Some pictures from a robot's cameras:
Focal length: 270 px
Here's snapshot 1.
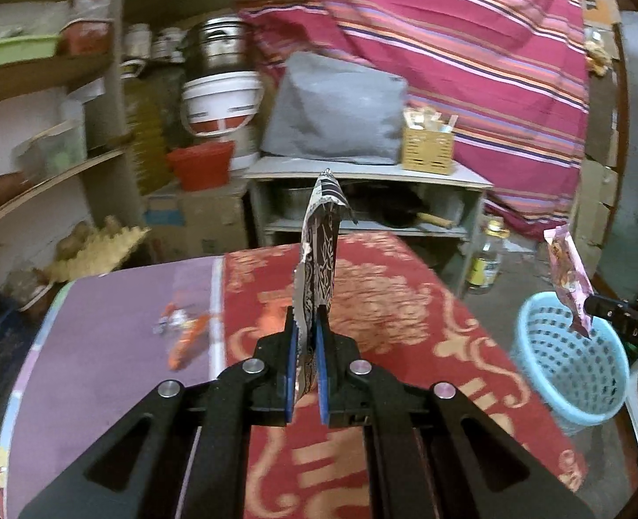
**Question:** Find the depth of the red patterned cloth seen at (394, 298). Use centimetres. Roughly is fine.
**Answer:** 38cm

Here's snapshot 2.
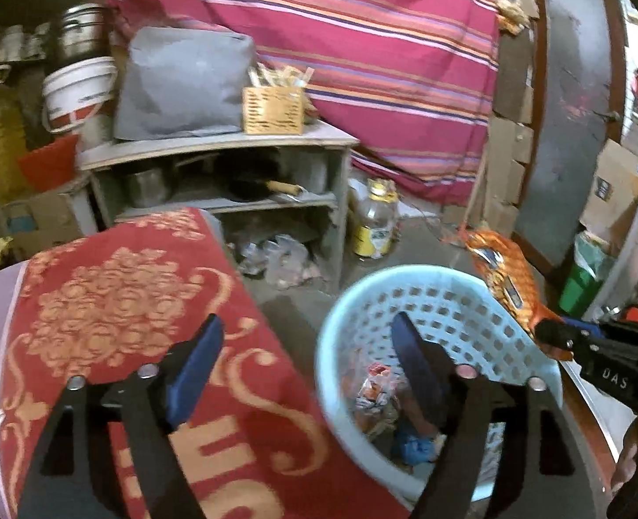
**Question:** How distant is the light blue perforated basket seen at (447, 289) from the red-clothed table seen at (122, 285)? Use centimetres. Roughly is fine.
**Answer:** 39cm

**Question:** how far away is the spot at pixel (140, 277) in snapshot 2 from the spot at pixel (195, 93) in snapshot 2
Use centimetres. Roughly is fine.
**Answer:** 56cm

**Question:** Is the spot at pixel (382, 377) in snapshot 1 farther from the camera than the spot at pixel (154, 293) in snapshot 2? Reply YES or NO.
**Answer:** NO

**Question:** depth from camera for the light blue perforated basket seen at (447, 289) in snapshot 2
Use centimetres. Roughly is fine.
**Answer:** 30cm

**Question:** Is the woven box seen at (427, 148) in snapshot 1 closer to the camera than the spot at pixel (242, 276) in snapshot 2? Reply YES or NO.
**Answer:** YES

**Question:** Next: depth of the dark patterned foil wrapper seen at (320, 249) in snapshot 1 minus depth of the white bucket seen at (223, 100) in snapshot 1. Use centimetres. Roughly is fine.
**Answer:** -65cm

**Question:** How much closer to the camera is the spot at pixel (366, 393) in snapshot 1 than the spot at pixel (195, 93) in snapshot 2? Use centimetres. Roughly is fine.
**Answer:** 50cm

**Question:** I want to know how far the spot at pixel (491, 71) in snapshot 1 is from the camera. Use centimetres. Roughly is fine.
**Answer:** 78cm

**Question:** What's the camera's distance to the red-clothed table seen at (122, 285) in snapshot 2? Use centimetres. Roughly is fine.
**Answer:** 26cm

